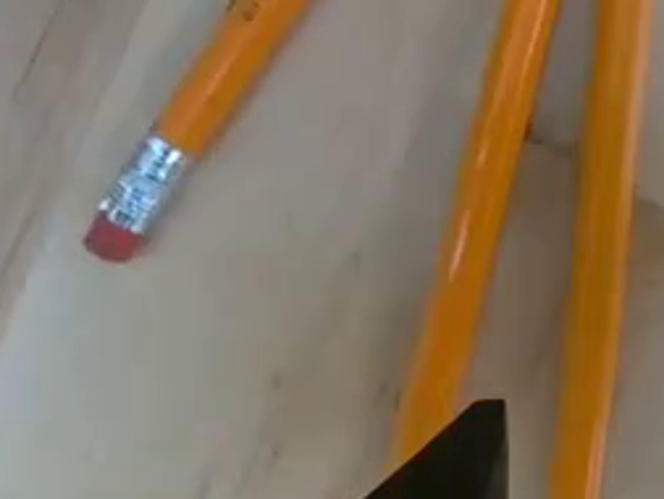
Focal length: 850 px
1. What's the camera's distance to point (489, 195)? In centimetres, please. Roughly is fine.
12
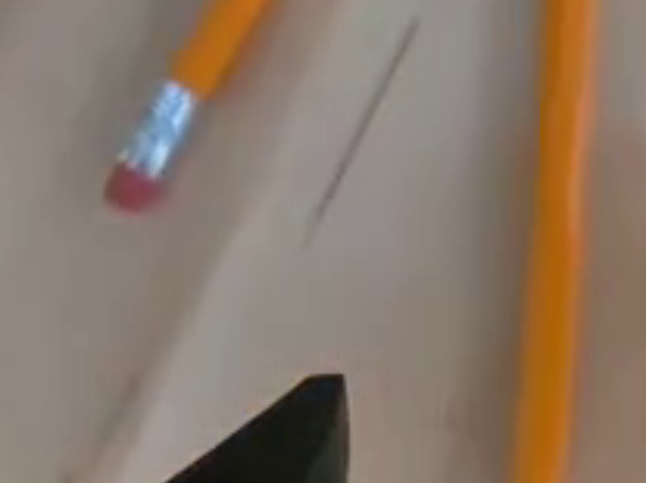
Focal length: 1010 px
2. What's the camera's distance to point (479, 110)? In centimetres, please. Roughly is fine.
15
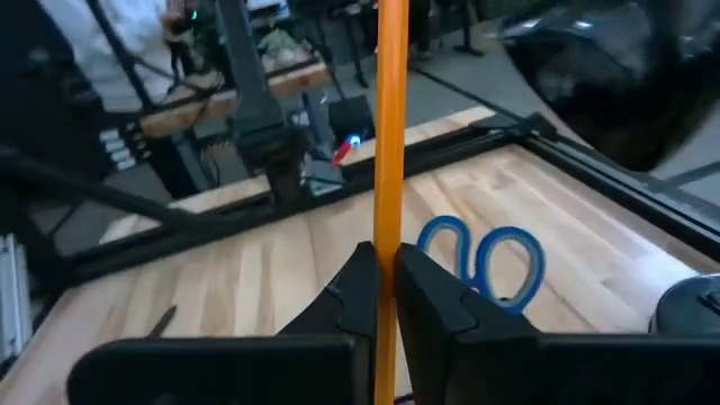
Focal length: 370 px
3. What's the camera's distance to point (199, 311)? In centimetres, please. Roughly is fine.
43
